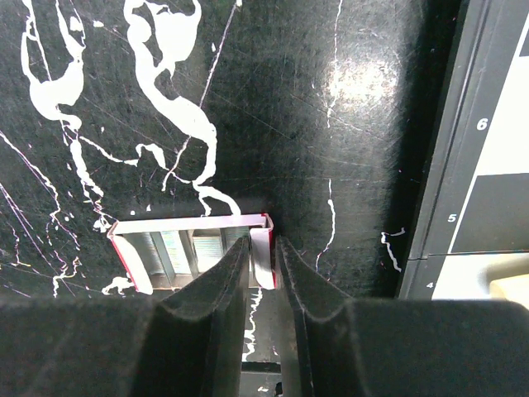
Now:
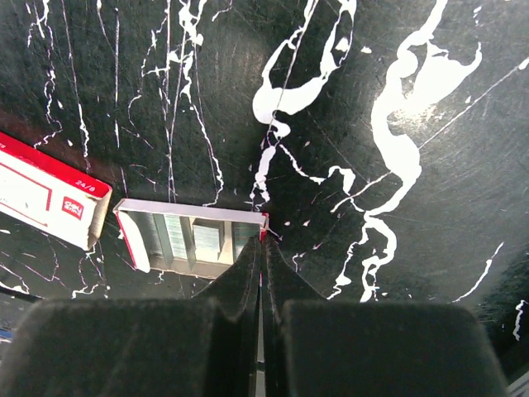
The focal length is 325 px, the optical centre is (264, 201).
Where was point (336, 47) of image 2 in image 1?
[71, 28]
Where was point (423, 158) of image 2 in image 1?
[209, 115]
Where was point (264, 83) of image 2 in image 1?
[31, 81]
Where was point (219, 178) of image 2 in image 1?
[48, 184]
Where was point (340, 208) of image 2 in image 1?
[168, 185]
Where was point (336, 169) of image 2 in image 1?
[142, 147]
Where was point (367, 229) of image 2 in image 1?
[204, 199]
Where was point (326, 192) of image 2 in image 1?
[147, 172]
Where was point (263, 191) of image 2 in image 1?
[93, 186]
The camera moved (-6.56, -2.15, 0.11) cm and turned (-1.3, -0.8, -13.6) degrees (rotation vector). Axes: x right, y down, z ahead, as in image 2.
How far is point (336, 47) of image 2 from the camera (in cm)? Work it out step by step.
In image 1: (71, 28)
Lens distortion: small
With the camera's turn undone = (71, 28) rotated by (1.3, 0.8, 13.6) degrees = (122, -21)
Shift in x = 122 - 336 = -214 px
Pixels from centre = 122 - 264 = -142 px
Depth = (focal length × move right - pixels from centre × move ahead) / shift = (325 × (-6.56) - (-142) × 0.11) / (-214) = (-2132 - (-15.62)) / (-214) = -2116.38 / (-214) = 9.9 cm
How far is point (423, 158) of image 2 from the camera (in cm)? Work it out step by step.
In image 1: (209, 115)
Lens distortion: small
With the camera's turn undone = (209, 115) rotated by (1.3, 0.8, 13.6) degrees = (236, 97)
Shift in x = 236 - 423 = -187 px
Pixels from centre = 236 - 264 = -28 px
Depth = (focal length × move right - pixels from centre × move ahead) / shift = (325 × (-6.56) - (-28) × 0.11) / (-187) = (-2132 - (-3.08)) / (-187) = -2128.92 / (-187) = 11.4 cm
